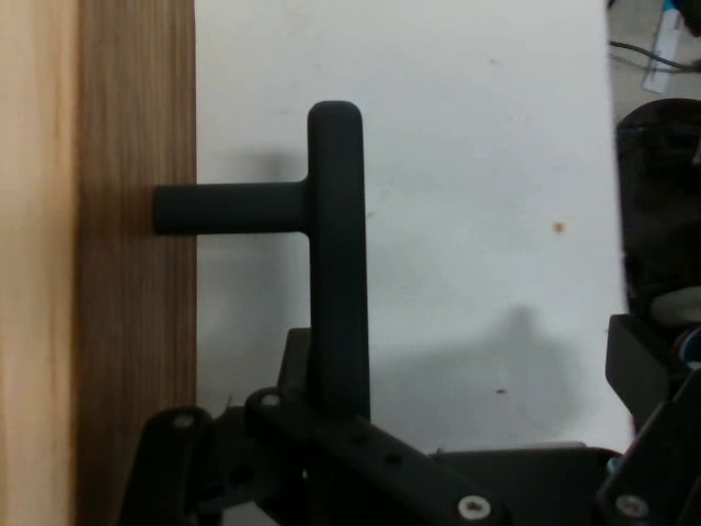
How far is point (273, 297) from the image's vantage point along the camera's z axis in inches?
9.31

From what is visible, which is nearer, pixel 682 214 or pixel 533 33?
pixel 533 33

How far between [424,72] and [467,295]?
0.084 metres

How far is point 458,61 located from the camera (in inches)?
9.70

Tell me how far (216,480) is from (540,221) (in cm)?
15.9

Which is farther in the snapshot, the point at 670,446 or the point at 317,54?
the point at 317,54

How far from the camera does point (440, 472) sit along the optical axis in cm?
10.3

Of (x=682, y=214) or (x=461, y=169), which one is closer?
(x=461, y=169)

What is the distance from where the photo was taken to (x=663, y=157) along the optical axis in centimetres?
63.3

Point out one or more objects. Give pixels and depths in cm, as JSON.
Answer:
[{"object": "black bar handle", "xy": [336, 263], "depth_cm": 15.1}]

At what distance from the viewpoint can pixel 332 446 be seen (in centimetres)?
11.4

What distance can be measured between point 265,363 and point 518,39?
0.150m

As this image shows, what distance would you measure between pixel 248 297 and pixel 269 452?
112 millimetres

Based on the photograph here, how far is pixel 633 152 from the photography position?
638 mm

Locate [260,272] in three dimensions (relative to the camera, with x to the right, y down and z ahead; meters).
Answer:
(-0.033, 0.004, 0.238)

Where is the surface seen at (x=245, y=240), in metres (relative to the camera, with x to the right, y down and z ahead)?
(-0.038, -0.008, 0.239)

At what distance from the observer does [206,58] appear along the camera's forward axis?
0.247 metres

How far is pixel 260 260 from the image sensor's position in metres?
0.238
